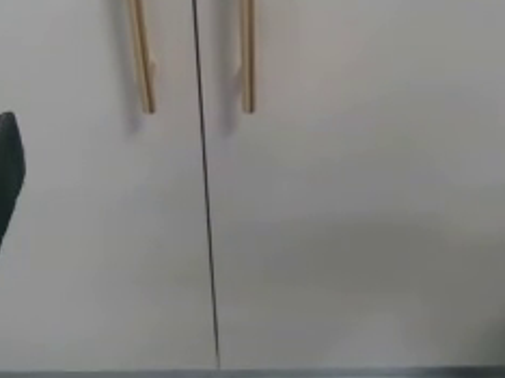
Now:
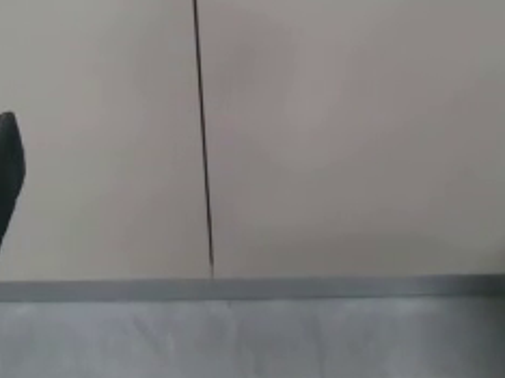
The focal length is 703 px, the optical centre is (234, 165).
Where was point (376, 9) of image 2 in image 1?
[353, 184]
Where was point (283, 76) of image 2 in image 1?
[278, 228]
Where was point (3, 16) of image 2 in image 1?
[50, 190]
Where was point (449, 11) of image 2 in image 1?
[413, 185]
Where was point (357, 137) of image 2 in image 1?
[339, 269]
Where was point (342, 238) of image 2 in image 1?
[328, 339]
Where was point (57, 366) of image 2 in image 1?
out of view
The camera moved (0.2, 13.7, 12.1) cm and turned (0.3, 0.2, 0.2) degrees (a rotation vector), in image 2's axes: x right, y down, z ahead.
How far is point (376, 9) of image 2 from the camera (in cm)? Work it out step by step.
In image 1: (353, 184)
Lens distortion: small
With the camera's turn undone = (353, 184) rotated by (-0.3, -0.2, -0.2) degrees = (351, 187)
Disparity in y = 187 − 9 = 178 px
Pixels from centre = 187 − 165 = 22 px
Depth = (focal length × move down − pixels from centre × move ahead) ÷ disparity = (703 × 13.7 − 22 × 12.1) ÷ 178 = (9631.1 − 266.2) ÷ 178 = 9364.9 ÷ 178 = 52.6 cm
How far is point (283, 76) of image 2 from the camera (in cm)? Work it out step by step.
In image 1: (278, 228)
Lens distortion: small
With the camera's turn undone = (278, 228) rotated by (-0.3, -0.2, -0.2) degrees = (276, 232)
Disparity in y = 232 − 76 = 156 px
Pixels from centre = 232 − 165 = 67 px
Depth = (focal length × move down − pixels from centre × move ahead) ÷ disparity = (703 × 13.7 − 67 × 12.1) ÷ 156 = (9631.1 − 810.7) ÷ 156 = 8820.4 ÷ 156 = 56.5 cm
